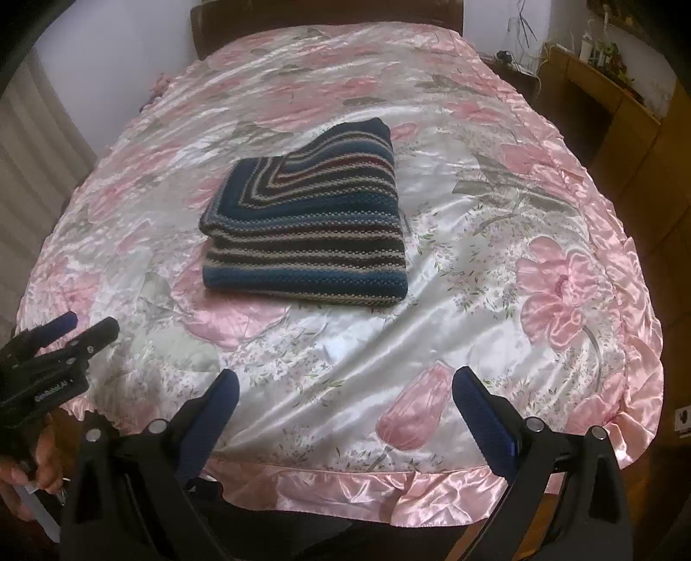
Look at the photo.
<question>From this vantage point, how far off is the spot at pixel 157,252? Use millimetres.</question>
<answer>Maybe 381 millimetres.</answer>
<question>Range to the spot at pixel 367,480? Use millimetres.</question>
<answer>The camera is 217 millimetres from the spot at pixel 367,480.</answer>
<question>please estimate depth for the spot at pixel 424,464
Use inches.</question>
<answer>It's roughly 8.4 inches from the lens.</answer>
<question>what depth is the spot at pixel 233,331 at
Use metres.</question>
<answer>0.297 metres.</answer>
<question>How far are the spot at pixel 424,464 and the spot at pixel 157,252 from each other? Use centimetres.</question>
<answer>About 50.2 centimetres.</answer>
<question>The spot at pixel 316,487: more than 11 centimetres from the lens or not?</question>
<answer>yes</answer>
